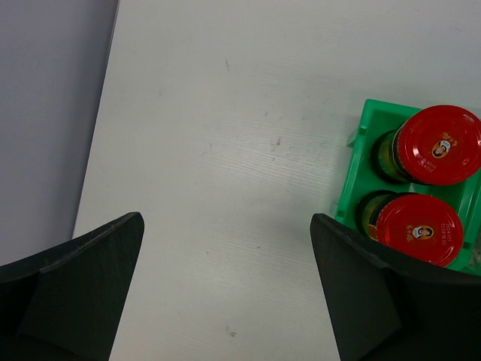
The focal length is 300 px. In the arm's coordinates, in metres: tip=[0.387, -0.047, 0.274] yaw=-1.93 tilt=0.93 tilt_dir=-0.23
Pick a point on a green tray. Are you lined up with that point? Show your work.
Green tray: at (381, 116)
Where the gripper would land if lowered straight down: (266, 204)
Gap right in the picture ≈ 0.127 m
Gap up in the picture ≈ 0.095 m
Picture right, in the arm's axes = (cos(yaw), sin(yaw)) = (cos(-1.93), sin(-1.93)) = (-0.352, -0.936)
Picture up, in the arm's axes = (-sin(yaw), cos(yaw)) = (0.936, -0.352)
Move = gap right × picture right + gap up × picture up = 0.127 × (-0.352, -0.936) + 0.095 × (0.936, -0.352) = (0.044, -0.152) m
Target = tip + move = (0.387, -0.047) + (0.044, -0.152) = (0.431, -0.199) m
Distance to move = √(0.044² + (-0.152)²) = 0.158 m
Lined up (within 0.02 m)? 0.158 ≥ 0.02, so no
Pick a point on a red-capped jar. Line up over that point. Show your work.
Red-capped jar: at (434, 150)
Where the gripper would land if lowered straight down: (266, 204)
Gap right in the picture ≈ 0.148 m
Gap up in the picture ≈ 0.049 m
Picture right, in the arm's axes = (cos(yaw), sin(yaw)) = (cos(-1.93), sin(-1.93)) = (-0.352, -0.936)
Picture up, in the arm's axes = (-sin(yaw), cos(yaw)) = (0.936, -0.352)
Move = gap right × picture right + gap up × picture up = 0.148 × (-0.352, -0.936) + 0.049 × (0.936, -0.352) = (-0.006, -0.156) m
Target = tip + move = (0.387, -0.047) + (-0.006, -0.156) = (0.381, -0.203) m
Distance to move = √((-0.006)² + (-0.156)²) = 0.156 m
Already lined up (within 0.02 m)? 0.156 ≥ 0.02, so no
